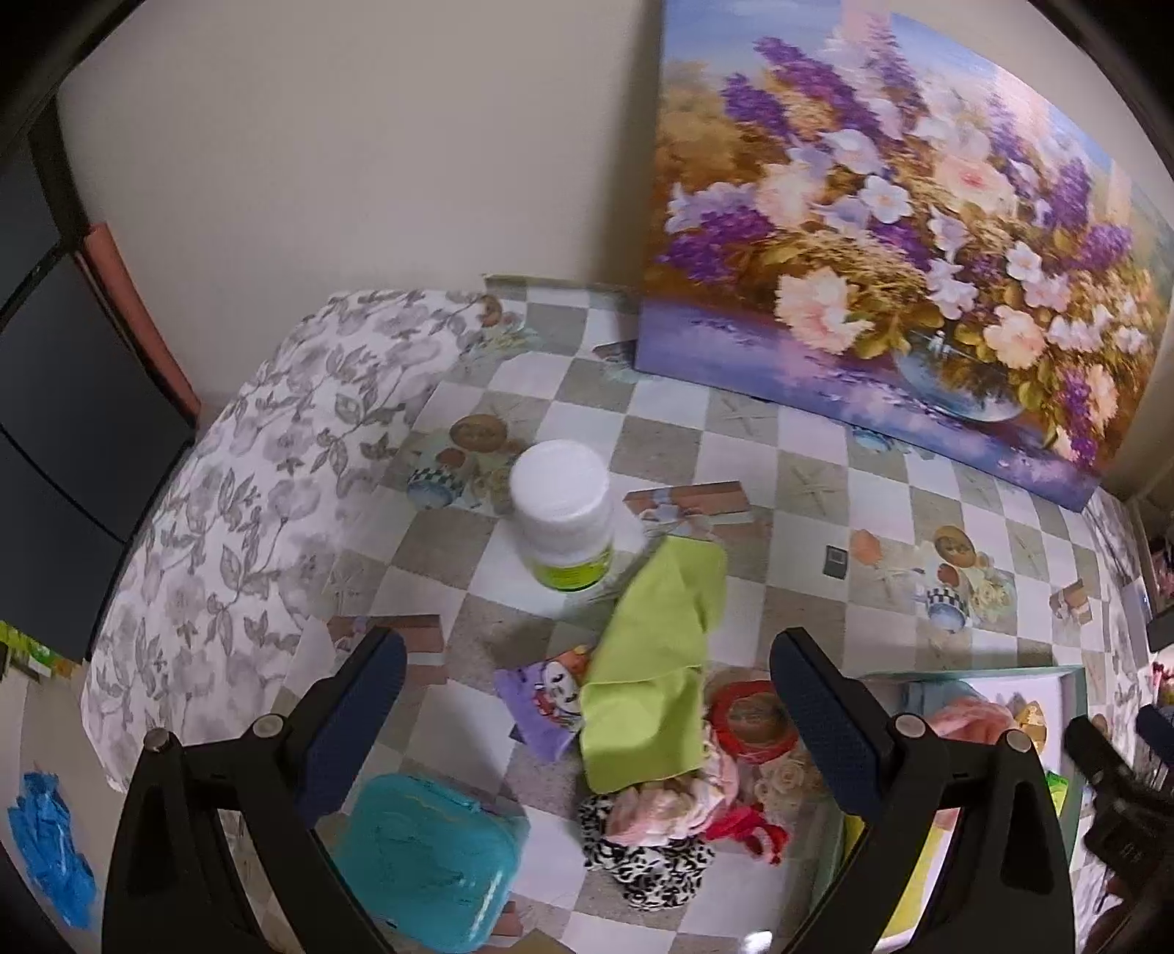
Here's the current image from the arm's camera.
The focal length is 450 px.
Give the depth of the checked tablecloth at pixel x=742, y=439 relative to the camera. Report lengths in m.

Around 0.359 m.

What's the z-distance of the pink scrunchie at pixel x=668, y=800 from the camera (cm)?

Roughly 18.5 cm from the viewpoint.

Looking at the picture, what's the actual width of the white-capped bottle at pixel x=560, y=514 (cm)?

The white-capped bottle at pixel x=560, y=514: about 5.2 cm.

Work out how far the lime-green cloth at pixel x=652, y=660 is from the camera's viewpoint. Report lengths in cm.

I'd estimate 24.5 cm.

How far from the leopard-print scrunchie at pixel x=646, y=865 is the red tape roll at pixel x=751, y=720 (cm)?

Roughly 11.3 cm in a straight line.

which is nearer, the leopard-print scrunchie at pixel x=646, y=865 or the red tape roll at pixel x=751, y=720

It's the leopard-print scrunchie.

